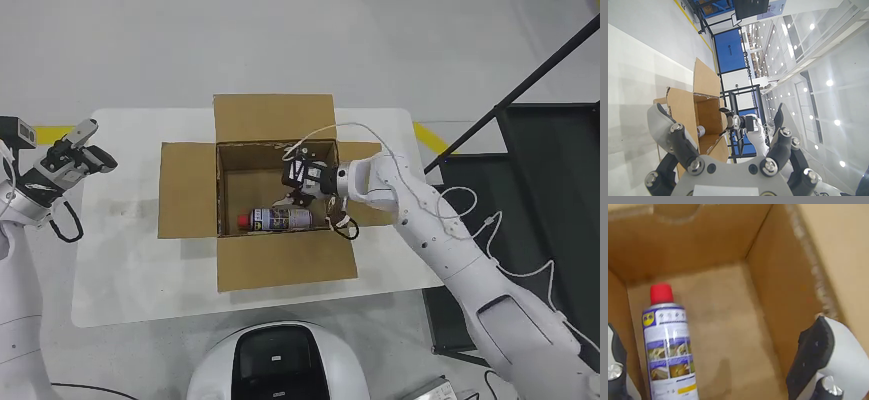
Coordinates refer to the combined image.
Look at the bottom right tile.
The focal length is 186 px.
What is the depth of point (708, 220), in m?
0.216
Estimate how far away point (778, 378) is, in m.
0.303
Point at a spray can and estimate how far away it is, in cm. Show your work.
Location: (670, 358)
Endpoints: (646, 360), (691, 353)
Span in pixels = √((691 - 646)² + (360 - 353)²) = 46 px
True span ≈ 5.8 cm
Distance = focal length · true span / span in pixels = 186 · 5.8 / 46 = 23.5 cm
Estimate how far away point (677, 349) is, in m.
0.239
